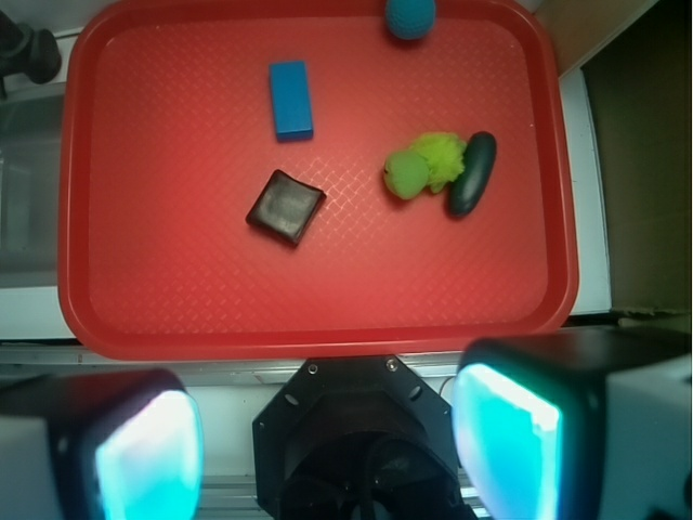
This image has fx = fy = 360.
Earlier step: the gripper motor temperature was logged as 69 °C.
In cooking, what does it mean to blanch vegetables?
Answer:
Boil them briefly, then cool them quickly
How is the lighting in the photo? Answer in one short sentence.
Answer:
The scene is fairly dim, with bright cyan-white glowing areas in the lower left and lower right.
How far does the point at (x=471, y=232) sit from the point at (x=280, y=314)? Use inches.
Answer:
6.6 inches.
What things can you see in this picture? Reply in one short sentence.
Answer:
A red tray holds a blue block, a dark brown square item, a green fuzzy toy, a dark green oval object and a blue ball, with gripper parts below.
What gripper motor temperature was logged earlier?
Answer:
69 °C
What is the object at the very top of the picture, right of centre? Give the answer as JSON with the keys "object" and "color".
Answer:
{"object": "ball", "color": "blue"}
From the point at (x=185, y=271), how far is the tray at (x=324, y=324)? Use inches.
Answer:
4.6 inches.
